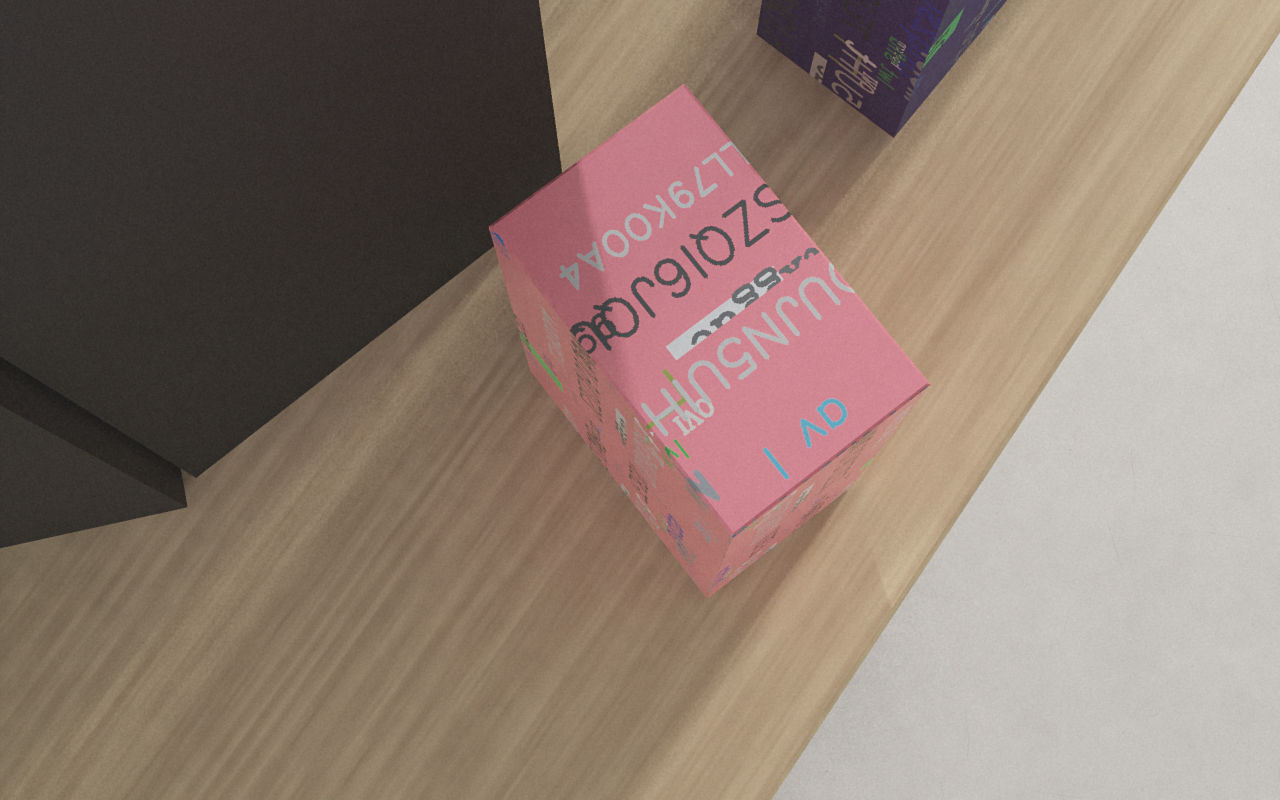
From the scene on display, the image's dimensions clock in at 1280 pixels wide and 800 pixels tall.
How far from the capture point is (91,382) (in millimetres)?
460

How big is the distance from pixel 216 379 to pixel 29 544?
0.112 metres

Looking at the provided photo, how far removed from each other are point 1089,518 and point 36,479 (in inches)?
44.89

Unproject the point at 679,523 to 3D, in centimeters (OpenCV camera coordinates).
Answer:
(1.1, 3.5, 50.1)

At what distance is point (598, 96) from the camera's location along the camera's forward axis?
616mm

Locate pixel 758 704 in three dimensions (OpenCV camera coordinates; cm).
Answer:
(3.8, 9.9, 57.5)

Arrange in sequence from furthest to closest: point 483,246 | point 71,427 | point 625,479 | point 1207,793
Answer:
1. point 1207,793
2. point 483,246
3. point 625,479
4. point 71,427

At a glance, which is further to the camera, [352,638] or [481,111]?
[352,638]

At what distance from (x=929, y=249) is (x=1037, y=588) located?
931 millimetres

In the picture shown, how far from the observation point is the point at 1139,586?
4.864 feet

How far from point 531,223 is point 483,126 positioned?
8.1 cm

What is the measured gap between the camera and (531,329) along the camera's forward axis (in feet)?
1.656

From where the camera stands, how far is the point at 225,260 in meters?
0.455

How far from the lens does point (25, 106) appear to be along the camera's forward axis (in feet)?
1.080

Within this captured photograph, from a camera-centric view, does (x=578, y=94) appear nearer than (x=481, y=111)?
No

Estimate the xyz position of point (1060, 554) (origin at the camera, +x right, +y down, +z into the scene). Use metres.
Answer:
(0.353, 0.130, 1.488)

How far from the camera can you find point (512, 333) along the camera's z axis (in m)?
0.600

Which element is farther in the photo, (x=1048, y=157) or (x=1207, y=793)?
(x=1207, y=793)

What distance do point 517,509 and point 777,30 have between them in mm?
185

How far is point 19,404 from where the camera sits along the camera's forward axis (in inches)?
16.89

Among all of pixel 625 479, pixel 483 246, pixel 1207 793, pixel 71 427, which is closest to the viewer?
pixel 71 427

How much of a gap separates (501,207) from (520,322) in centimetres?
7.0

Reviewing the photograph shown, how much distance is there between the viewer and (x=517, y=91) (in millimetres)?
499
